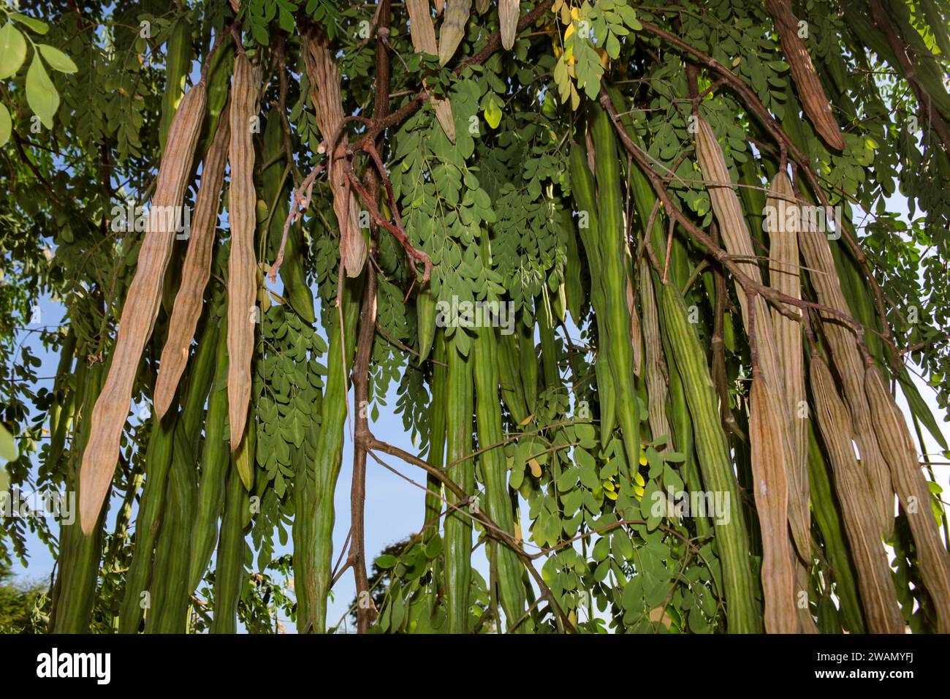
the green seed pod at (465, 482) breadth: 23 millimeters.
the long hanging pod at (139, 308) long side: 370 millimeters.
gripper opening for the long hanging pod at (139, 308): 25 millimeters.
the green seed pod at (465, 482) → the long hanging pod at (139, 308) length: 304 millimeters.
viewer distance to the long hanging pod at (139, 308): 839 millimeters.
